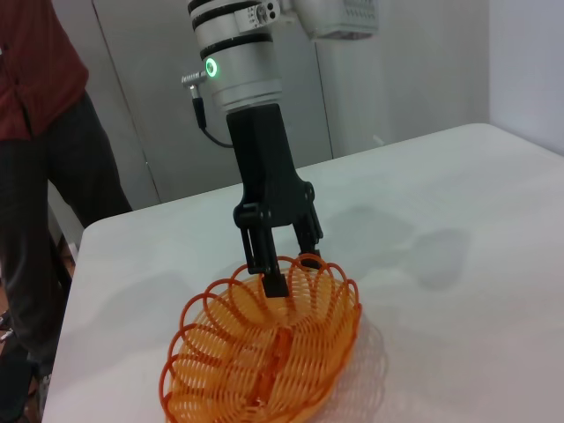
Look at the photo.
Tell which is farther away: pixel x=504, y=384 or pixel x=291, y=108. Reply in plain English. Pixel x=291, y=108 lies farther out.
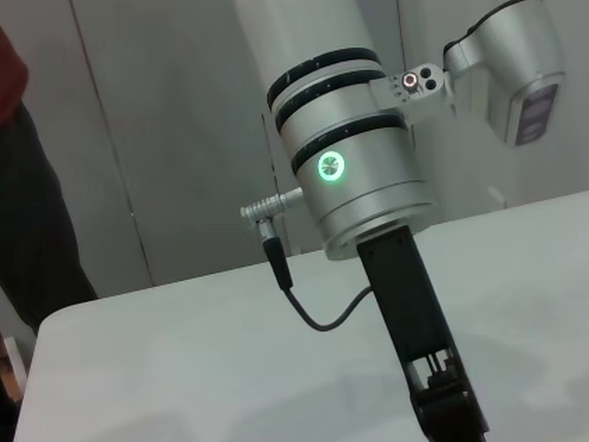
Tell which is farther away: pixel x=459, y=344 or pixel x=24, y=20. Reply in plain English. Pixel x=24, y=20 lies farther out.
